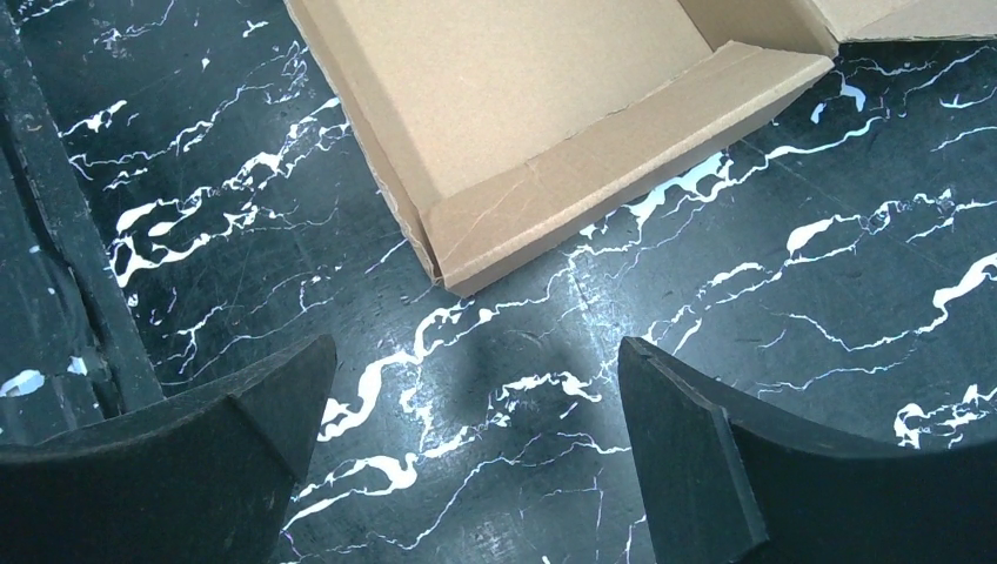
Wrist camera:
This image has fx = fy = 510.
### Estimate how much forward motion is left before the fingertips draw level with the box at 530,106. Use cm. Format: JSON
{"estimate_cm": 17}

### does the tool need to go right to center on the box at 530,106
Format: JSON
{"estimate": true}

